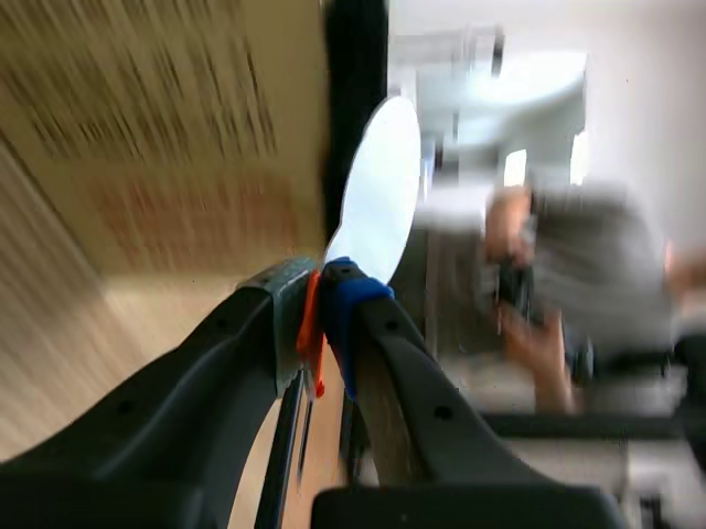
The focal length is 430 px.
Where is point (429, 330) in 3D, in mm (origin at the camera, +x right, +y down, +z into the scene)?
(139, 135, 855)

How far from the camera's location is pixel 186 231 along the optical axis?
15.0 centimetres

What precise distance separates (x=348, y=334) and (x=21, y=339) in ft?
0.372

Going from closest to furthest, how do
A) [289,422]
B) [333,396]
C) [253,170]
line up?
[253,170] → [289,422] → [333,396]

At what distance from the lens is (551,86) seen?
2256mm

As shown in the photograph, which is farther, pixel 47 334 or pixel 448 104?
pixel 448 104

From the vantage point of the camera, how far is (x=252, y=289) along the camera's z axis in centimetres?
9.6

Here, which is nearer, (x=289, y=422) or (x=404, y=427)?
(x=404, y=427)

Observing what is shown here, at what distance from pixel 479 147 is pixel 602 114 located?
628mm

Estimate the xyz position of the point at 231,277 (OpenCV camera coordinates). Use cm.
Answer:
(-4.9, 0.6, 16.4)

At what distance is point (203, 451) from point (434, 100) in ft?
8.208

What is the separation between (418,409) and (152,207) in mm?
118

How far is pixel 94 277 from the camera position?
6.61 inches

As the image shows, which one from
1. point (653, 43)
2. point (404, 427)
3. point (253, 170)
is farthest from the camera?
point (653, 43)

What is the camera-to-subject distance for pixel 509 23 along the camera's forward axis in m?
2.166

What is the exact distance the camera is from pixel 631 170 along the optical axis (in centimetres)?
219.2

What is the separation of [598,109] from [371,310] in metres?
2.536

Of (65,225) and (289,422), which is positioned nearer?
(65,225)

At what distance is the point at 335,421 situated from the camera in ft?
2.007

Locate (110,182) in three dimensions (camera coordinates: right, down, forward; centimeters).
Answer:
(-8.0, -2.5, 13.7)

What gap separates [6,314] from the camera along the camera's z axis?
0.431 feet

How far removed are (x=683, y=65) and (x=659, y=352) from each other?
6.428ft

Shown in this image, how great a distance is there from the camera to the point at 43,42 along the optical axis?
4.19 inches
